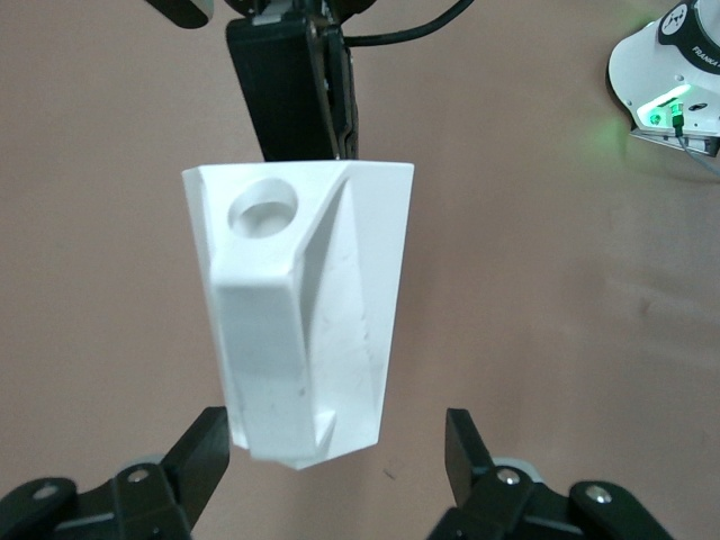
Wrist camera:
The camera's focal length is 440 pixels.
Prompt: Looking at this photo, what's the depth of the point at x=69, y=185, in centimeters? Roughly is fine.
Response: Roughly 54 cm.

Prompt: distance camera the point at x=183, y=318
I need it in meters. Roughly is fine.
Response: Roughly 0.54 m.

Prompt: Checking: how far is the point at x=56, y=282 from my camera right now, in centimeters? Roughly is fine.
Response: Roughly 52 cm.

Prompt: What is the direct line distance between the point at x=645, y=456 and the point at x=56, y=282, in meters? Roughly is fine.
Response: Roughly 0.82 m.

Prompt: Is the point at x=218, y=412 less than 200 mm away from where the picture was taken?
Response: Yes.

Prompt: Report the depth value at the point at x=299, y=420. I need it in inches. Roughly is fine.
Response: Roughly 5 in.

